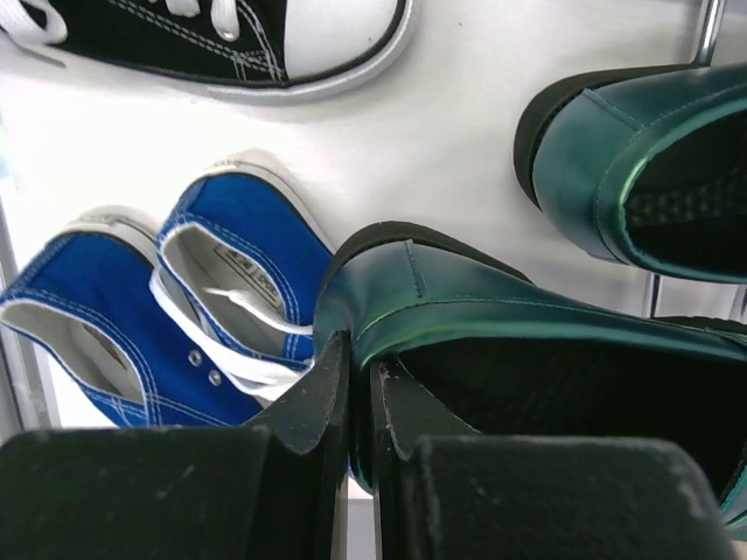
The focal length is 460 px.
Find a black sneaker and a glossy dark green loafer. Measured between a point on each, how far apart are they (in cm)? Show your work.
Black sneaker: pixel (269, 51), depth ~ 18.7 cm
Glossy dark green loafer: pixel (632, 154), depth ~ 15.9 cm
Gap across the image ~ 14.3 cm
Depth gap = 18.7 - 15.9 = 2.8 cm
Distance = sqrt(gap across the image**2 + depth gap**2) = sqrt(14.3**2 + 2.8**2) = 14.6 cm
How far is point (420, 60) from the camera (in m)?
0.226
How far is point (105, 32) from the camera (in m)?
0.166
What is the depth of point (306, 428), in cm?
7.7
